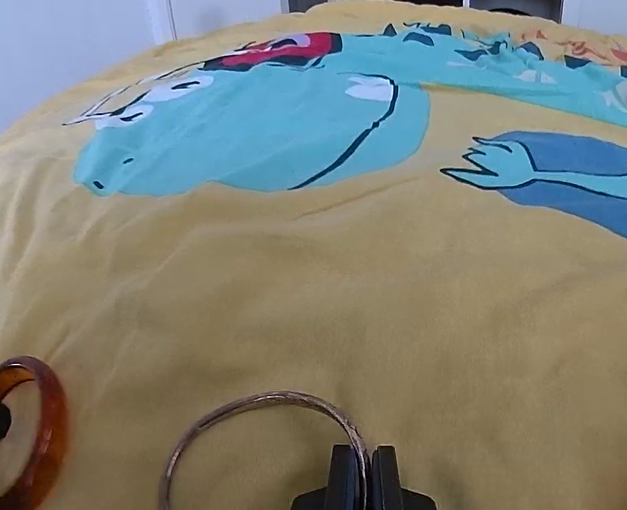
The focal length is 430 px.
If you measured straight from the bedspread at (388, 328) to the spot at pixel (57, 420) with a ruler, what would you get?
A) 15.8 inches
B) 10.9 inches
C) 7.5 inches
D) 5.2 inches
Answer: D
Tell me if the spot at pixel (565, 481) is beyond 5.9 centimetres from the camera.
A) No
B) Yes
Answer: B
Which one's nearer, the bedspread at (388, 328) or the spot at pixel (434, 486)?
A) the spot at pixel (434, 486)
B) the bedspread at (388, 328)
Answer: A
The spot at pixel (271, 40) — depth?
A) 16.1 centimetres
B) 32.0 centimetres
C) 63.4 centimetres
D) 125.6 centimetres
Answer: C
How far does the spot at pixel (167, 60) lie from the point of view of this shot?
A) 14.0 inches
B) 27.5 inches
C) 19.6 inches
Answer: B
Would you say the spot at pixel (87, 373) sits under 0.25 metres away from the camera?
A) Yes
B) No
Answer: A
